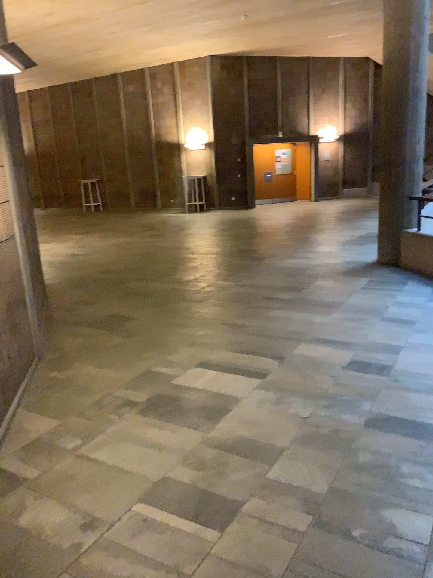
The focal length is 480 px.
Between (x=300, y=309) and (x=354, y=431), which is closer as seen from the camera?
(x=354, y=431)

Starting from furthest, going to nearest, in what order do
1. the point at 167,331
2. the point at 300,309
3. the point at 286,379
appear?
the point at 300,309 → the point at 167,331 → the point at 286,379

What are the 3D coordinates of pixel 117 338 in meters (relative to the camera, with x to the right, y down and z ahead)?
(-0.90, 0.51, 4.37)

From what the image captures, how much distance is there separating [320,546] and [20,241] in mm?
2837

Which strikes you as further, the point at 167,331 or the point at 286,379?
the point at 167,331

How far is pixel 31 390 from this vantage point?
3.41 meters

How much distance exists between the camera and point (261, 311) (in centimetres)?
490

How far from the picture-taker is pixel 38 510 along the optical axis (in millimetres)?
2191

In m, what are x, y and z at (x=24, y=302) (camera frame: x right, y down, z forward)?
(-1.41, 0.15, 3.54)

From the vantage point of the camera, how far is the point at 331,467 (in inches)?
93.6

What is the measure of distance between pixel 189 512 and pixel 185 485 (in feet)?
0.62

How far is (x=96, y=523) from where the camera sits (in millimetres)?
2094

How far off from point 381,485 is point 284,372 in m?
1.33

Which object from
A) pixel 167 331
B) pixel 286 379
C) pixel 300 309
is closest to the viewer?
pixel 286 379

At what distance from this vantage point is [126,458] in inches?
101

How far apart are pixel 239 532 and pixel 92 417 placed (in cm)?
135

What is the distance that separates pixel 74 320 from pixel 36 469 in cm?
251

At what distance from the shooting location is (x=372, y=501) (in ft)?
6.97

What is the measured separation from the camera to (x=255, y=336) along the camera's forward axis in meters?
4.26

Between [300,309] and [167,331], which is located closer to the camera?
[167,331]

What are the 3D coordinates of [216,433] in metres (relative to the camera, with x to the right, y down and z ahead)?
(0.01, 0.86, 2.75)

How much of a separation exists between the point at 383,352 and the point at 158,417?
1.85 meters

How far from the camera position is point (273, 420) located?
2.86 m
